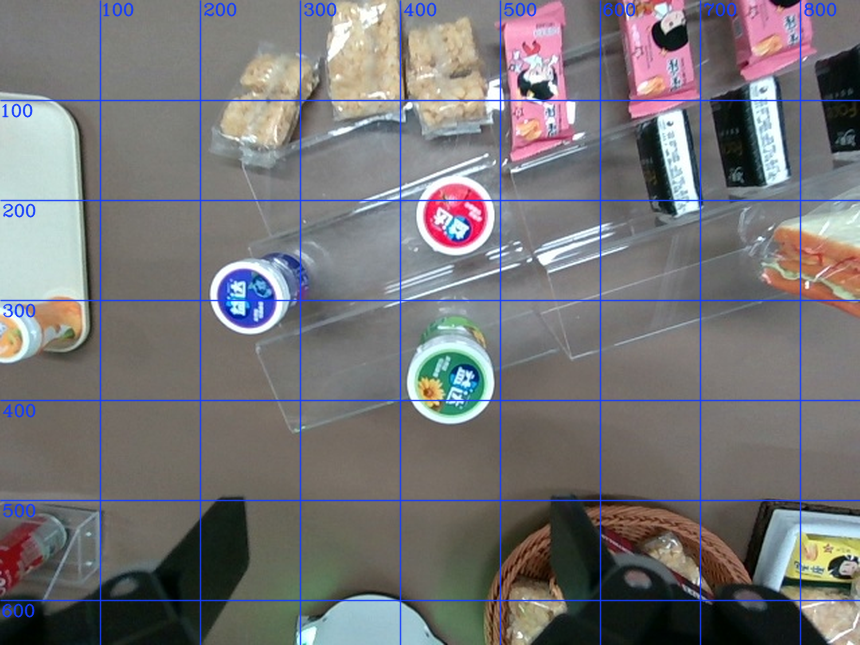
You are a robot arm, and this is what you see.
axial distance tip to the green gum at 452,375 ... 0.170 m
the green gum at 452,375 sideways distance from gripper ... Right: 0.019 m
